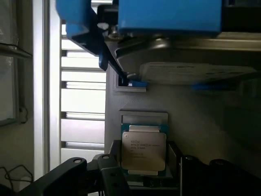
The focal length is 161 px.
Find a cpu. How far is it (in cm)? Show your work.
Position in the image: (143, 152)
Edges: (142, 174), (144, 126)
Apparent size = sqrt((144 - 142)^2 + (174 - 126)^2) = 48 px
True size: about 4.2 cm
Distance = focal length * true size / apparent size = 161 * 4.2 / 48 = 14.1 cm
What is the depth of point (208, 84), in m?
0.168
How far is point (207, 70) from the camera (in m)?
0.090
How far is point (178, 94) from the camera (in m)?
0.192
